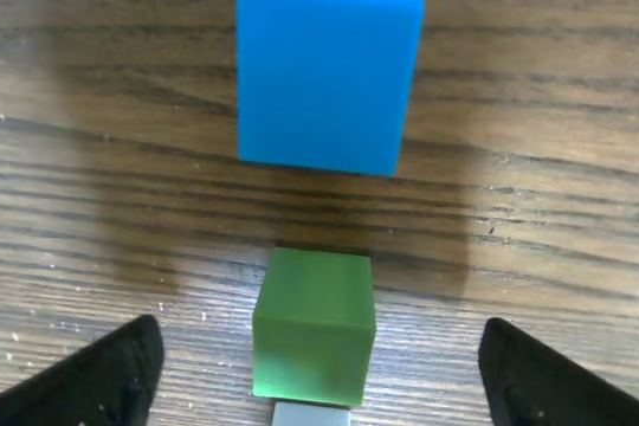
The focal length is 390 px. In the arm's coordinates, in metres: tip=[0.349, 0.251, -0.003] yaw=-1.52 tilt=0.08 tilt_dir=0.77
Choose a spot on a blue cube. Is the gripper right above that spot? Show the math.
Blue cube: pixel (328, 78)
Going straight down, the gripper lands at: (321, 336)
Error right in the picture: about 0.001 m
Error up in the picture: about 0.063 m
Picture right, in the arm's axes = (cos(yaw), sin(yaw)) = (cos(-1.52), sin(-1.52)) = (0.051, -0.999)
Picture up, in the arm's axes = (-sin(yaw), cos(yaw)) = (0.999, 0.051)
Move = error right * picture right + error up * picture up = 0.001 * (0.051, -0.999) + 0.063 * (0.999, 0.051) = (0.063, 0.002) m
Target = tip + move = (0.349, 0.251) + (0.063, 0.002) = (0.412, 0.253) m
Distance to move = sqrt(0.063^2 + 0.002^2) = 0.063 m
Lined up (within 0.02 m)? 0.063 >= 0.02, so no
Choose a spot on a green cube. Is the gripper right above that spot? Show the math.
Green cube: pixel (311, 341)
Going straight down, the gripper lands at: (321, 336)
Error right in the picture: about -0.001 m
Error up in the picture: about 0.010 m
Picture right, in the arm's axes = (cos(yaw), sin(yaw)) = (cos(-1.52), sin(-1.52)) = (0.051, -0.999)
Picture up, in the arm's axes = (-sin(yaw), cos(yaw)) = (0.999, 0.051)
Move = error right * picture right + error up * picture up = -0.001 * (0.051, -0.999) + 0.010 * (0.999, 0.051) = (0.010, 0.002) m
Target = tip + move = (0.349, 0.251) + (0.010, 0.002) = (0.359, 0.253) m
Distance to move = sqrt(0.010^2 + 0.002^2) = 0.010 m
Lined up (within 0.02 m)? 0.010 < 0.02, so yes
